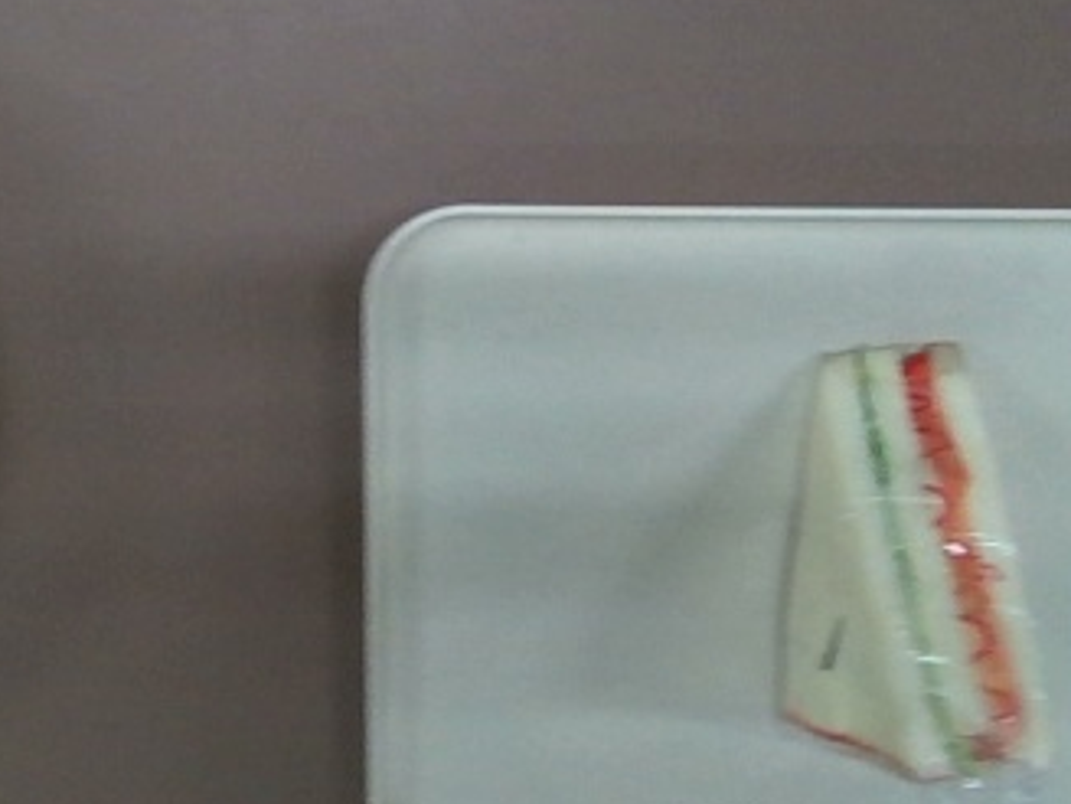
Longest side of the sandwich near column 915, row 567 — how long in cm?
14 centimetres
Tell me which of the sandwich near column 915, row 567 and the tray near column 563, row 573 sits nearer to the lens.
The sandwich
